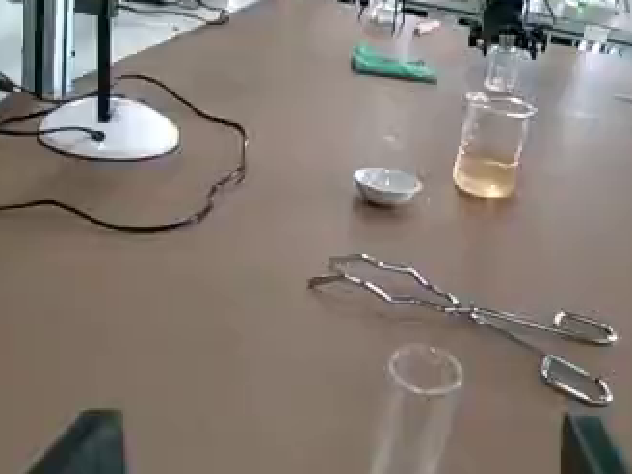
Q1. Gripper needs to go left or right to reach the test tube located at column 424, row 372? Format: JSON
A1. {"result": "right"}

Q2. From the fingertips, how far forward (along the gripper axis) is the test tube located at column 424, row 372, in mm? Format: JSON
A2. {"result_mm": 30}

